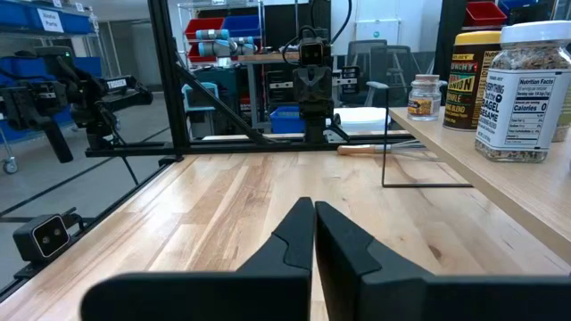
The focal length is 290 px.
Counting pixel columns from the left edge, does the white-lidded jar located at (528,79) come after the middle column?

yes

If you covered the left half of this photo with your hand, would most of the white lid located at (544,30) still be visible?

yes

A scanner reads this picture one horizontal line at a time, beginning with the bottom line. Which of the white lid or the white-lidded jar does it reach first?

the white-lidded jar

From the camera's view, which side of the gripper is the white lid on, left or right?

right

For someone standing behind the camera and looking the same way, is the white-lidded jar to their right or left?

right

